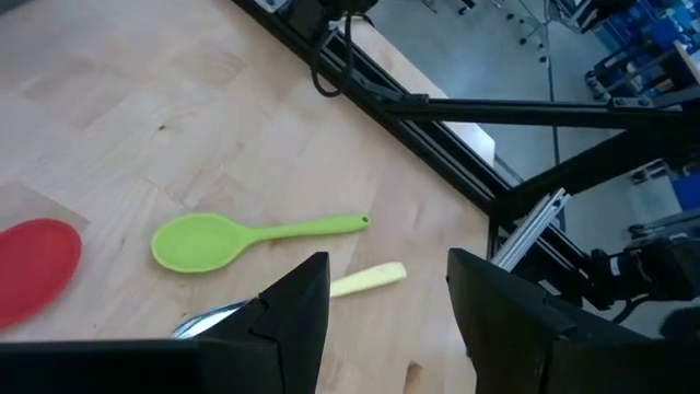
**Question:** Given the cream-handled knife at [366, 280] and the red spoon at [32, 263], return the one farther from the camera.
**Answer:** cream-handled knife

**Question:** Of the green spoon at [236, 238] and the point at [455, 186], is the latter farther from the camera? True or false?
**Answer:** true

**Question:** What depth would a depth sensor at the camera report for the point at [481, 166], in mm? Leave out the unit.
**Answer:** 514

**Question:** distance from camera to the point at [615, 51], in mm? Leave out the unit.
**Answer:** 4231

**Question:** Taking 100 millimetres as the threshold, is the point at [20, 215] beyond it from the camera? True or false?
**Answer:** true

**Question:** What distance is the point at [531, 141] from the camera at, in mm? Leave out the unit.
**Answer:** 2839

